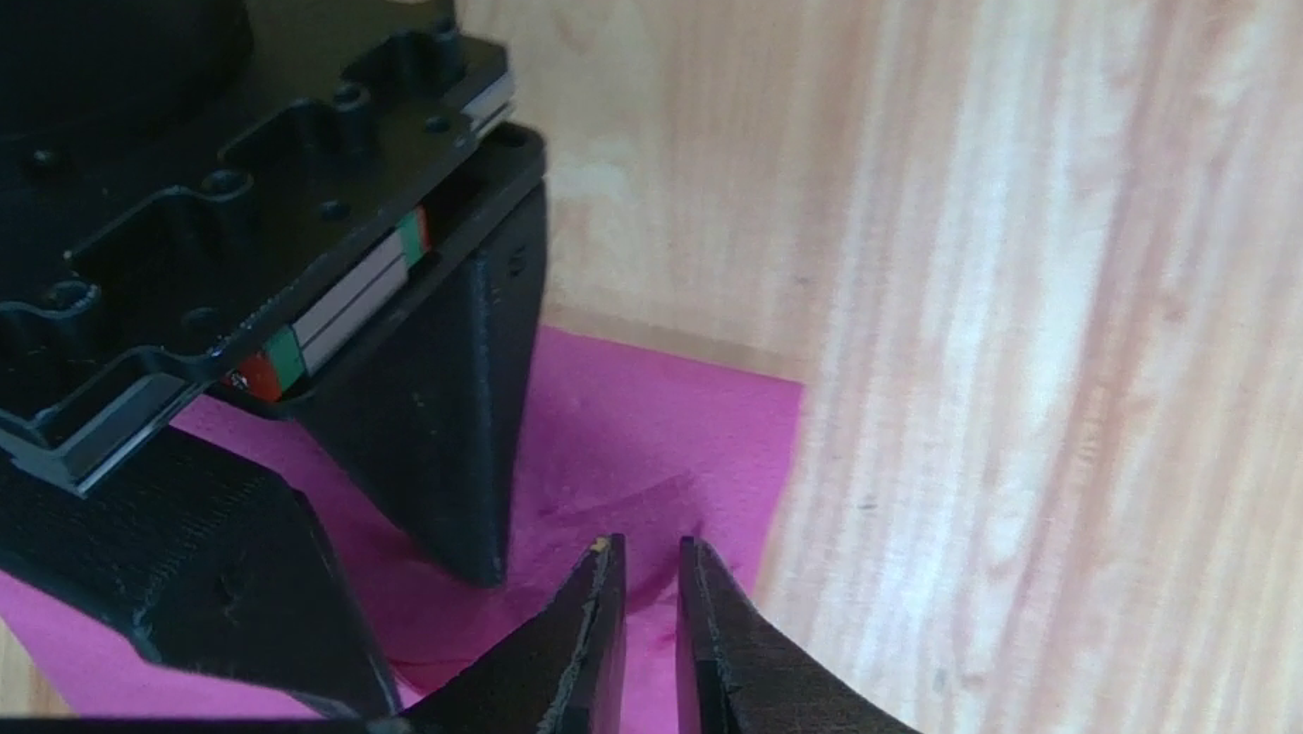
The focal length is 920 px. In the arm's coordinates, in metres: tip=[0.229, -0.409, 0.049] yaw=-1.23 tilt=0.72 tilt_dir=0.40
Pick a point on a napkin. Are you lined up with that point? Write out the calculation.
Napkin: pixel (652, 442)
Going straight down, the gripper lands at: (660, 520)
Error right in the picture ≈ -0.002 m
Error up in the picture ≈ 0.016 m
Picture right, in the arm's axes = (cos(yaw), sin(yaw)) = (cos(-1.23), sin(-1.23)) = (0.334, -0.942)
Picture up, in the arm's axes = (-sin(yaw), cos(yaw)) = (0.942, 0.334)
Move = error right * picture right + error up * picture up = -0.002 * (0.334, -0.942) + 0.016 * (0.942, 0.334) = (0.014, 0.007) m
Target = tip + move = (0.229, -0.409) + (0.014, 0.007) = (0.243, -0.402) m
Distance to move = sqrt(0.014^2 + 0.007^2) = 0.016 m
Lined up (within 0.02 m)? 0.016 < 0.02, so yes
